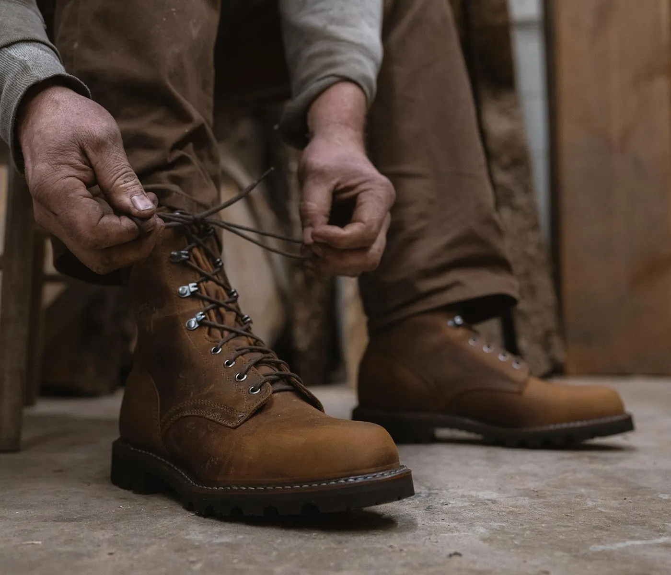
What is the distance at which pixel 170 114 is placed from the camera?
29.2 inches

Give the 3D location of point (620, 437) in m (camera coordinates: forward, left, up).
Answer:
(1.10, -0.48, -0.25)

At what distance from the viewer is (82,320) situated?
187 cm

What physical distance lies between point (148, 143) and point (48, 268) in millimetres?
1271

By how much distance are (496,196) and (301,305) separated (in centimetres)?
75

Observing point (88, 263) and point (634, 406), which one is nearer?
point (88, 263)

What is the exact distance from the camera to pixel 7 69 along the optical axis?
0.64 meters

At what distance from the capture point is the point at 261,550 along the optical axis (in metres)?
0.52

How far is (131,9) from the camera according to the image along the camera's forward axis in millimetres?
738

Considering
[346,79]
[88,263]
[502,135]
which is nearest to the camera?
[88,263]

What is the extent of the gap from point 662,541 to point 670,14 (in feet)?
7.45

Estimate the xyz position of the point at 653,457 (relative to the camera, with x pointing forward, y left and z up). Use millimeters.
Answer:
(921, -446, -238)

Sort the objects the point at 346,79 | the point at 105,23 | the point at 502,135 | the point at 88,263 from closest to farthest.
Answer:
the point at 88,263, the point at 105,23, the point at 346,79, the point at 502,135

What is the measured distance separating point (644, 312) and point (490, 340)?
1.83ft

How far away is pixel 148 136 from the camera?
0.72 meters

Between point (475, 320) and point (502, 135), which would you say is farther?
point (502, 135)

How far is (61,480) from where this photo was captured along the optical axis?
78cm

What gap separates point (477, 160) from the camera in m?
1.08

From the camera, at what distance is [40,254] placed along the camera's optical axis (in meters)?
1.49

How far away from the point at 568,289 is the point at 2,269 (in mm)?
1850

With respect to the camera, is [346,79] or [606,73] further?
[606,73]

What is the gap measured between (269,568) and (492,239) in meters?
0.70

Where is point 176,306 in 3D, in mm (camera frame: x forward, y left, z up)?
(723, 175, -21)
